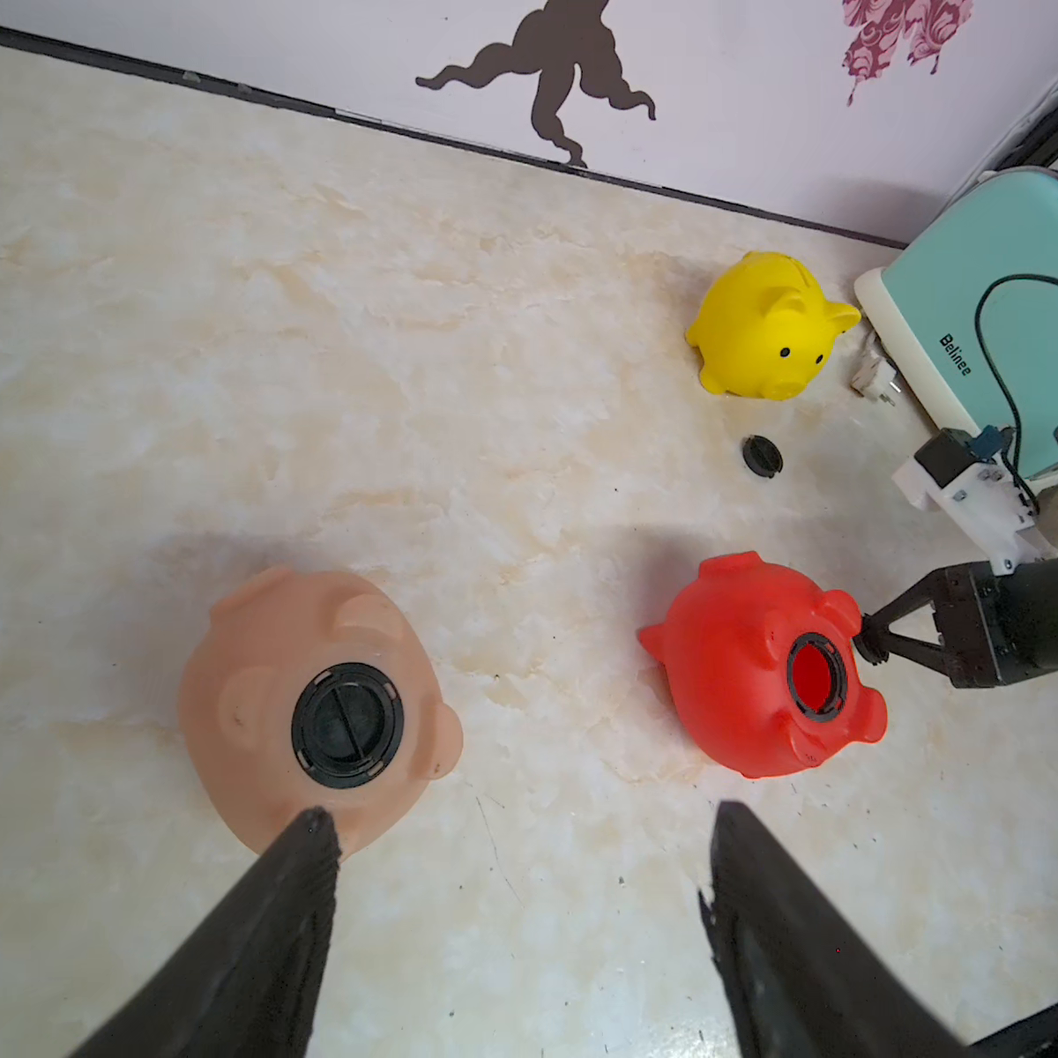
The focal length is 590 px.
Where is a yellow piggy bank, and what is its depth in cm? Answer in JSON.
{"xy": [766, 328], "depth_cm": 46.3}
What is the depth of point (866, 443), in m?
0.57
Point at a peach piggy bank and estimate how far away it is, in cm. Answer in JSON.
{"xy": [319, 718], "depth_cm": 23.2}
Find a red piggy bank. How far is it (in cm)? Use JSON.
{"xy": [754, 633], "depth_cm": 31.1}
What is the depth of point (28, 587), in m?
0.30
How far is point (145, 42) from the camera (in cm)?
49.2
